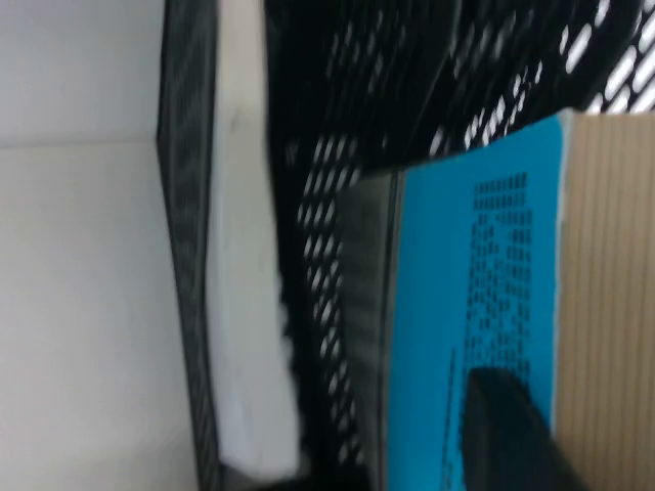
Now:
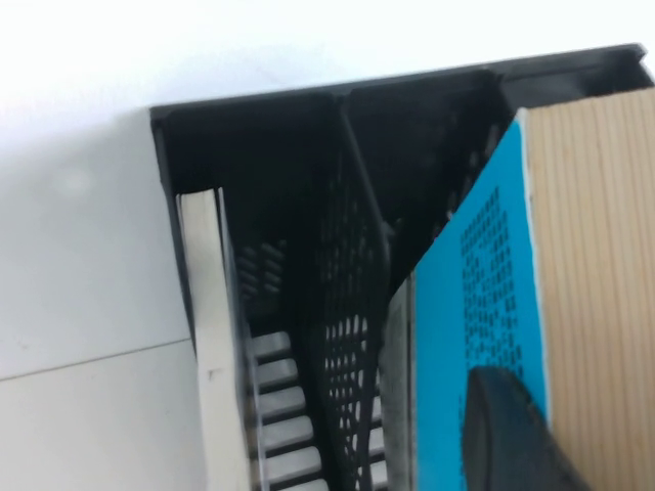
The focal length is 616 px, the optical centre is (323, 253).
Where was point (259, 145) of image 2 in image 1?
out of view
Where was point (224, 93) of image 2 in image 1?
out of view
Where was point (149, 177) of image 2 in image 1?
out of view
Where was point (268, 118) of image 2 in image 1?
out of view
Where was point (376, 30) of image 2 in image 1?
out of view
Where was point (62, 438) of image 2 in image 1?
out of view
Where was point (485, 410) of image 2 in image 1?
on the gripper
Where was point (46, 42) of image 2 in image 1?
out of view
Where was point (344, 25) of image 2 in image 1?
out of view
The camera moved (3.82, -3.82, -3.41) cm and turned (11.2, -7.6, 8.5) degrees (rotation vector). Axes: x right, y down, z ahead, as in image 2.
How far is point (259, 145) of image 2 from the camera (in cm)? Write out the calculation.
Same point in image 1: out of view, so can't triangulate
Depth by eye ≈ 28.7 cm
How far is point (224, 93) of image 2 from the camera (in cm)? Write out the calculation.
Same point in image 1: out of view, so can't triangulate
Depth by eye ≈ 26.1 cm
